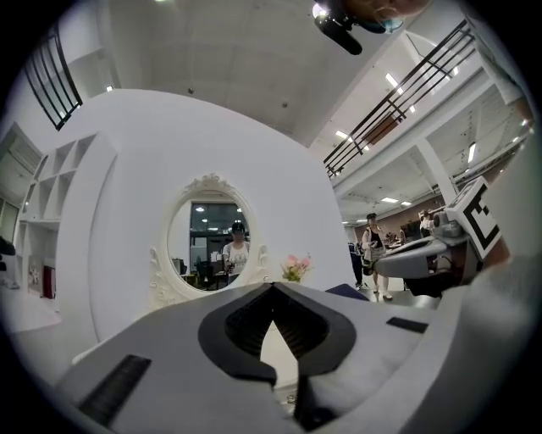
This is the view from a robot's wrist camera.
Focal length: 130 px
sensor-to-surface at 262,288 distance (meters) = 0.10
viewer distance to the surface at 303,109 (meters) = 3.75
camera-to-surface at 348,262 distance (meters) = 0.92
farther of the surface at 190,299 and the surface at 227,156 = surface at 227,156
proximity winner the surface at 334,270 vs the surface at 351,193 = surface at 334,270
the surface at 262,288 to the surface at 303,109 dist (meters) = 5.49
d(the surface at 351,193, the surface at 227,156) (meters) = 3.86
